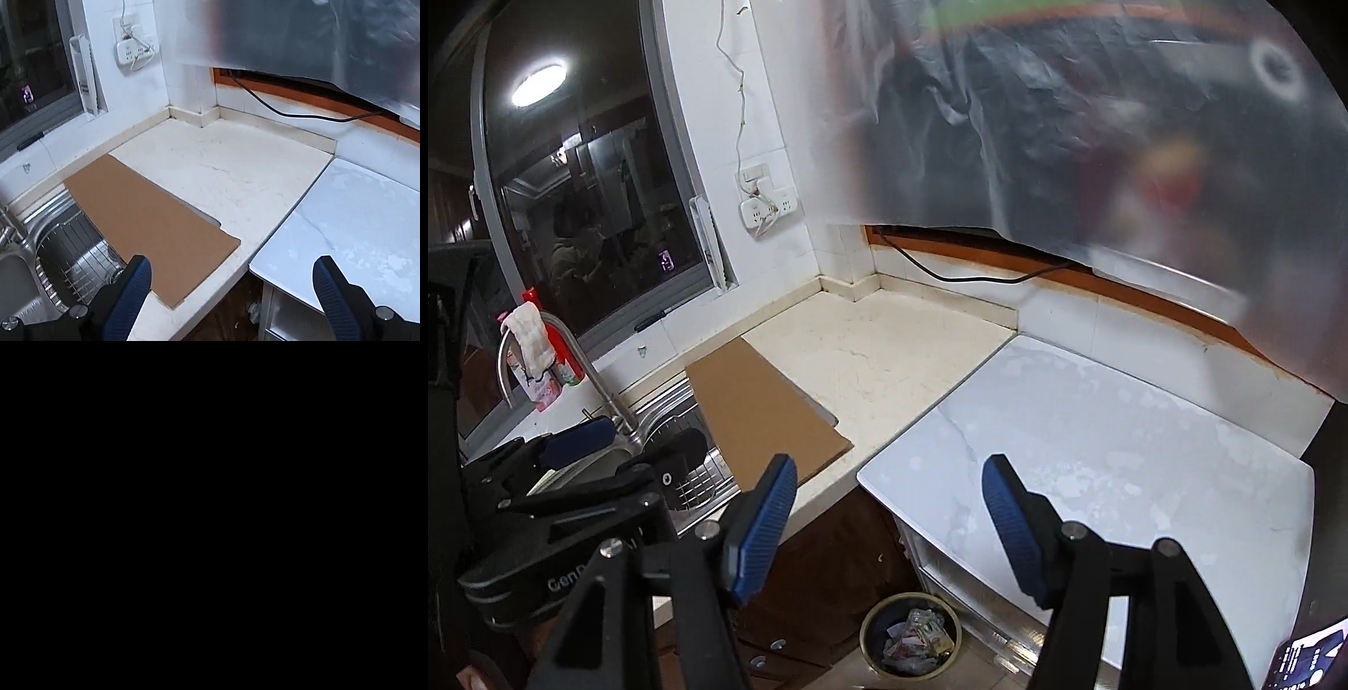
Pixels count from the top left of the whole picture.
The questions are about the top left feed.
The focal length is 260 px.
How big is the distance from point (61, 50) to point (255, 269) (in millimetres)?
798

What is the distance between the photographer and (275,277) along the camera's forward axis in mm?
376

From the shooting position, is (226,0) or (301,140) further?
(301,140)

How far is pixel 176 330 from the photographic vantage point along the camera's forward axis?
0.321 m

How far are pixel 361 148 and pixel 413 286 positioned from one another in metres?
0.351

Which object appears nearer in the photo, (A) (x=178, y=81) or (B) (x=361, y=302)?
(B) (x=361, y=302)

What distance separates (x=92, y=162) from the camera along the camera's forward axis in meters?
0.712

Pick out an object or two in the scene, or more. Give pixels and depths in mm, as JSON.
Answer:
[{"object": "white tabletop", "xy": [378, 227], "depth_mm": 417}, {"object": "brown cardboard sheet", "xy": [154, 219], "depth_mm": 499}]

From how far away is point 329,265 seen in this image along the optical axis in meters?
0.096

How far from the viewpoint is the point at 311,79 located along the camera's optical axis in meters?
0.538

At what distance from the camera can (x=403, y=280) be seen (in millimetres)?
318

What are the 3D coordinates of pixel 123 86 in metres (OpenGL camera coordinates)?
(-0.263, 0.255, -0.729)

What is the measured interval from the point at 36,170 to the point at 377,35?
85.8cm

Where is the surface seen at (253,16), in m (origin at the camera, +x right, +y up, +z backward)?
(0.088, 0.340, -0.492)

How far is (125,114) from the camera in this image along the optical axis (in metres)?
0.771

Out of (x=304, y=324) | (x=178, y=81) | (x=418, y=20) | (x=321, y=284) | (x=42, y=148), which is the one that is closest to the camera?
(x=321, y=284)

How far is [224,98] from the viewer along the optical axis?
79.4 centimetres

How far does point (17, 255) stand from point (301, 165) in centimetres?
72.7
